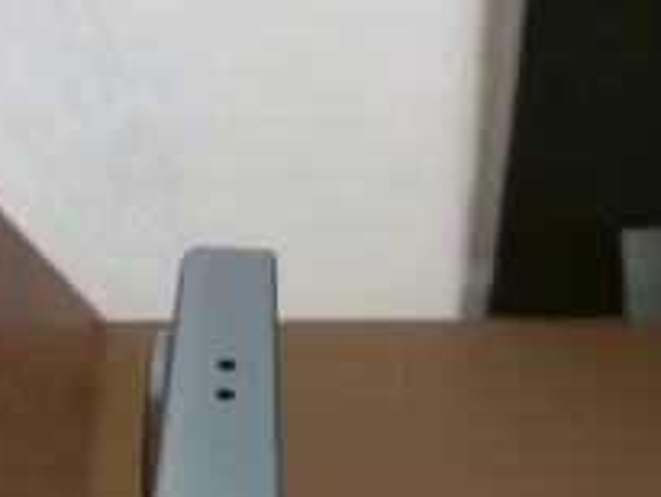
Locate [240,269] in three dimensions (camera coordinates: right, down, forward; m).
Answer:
(-0.010, 0.002, 0.113)

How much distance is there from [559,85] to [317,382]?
41.3 centimetres

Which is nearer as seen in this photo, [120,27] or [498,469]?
[120,27]

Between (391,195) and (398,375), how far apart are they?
280mm

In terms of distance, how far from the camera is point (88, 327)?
3.308 ft

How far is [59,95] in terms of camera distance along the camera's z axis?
62.6 centimetres

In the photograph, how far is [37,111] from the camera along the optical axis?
2.114 feet

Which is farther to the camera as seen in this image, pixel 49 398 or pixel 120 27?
pixel 49 398

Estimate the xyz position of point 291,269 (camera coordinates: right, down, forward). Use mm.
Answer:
(-36, 17, 900)

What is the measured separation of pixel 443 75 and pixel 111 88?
19.4 cm

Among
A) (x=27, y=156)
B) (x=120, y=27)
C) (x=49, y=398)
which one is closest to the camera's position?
(x=120, y=27)

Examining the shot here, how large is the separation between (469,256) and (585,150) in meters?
0.131

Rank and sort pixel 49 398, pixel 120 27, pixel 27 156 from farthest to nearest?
pixel 49 398
pixel 27 156
pixel 120 27

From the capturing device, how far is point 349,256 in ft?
2.855

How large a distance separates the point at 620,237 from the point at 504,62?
432 mm

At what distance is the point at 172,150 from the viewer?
695mm

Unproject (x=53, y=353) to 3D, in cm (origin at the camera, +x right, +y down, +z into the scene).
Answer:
(-25.0, 9.4, 92.0)

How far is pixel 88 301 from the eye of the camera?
1008 millimetres

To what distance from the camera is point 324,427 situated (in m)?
0.983

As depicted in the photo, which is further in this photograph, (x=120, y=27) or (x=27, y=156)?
(x=27, y=156)

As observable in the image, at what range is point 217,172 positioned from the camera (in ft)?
2.386

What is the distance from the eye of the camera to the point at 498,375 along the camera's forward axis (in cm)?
97.7

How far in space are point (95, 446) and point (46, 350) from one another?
0.519 ft
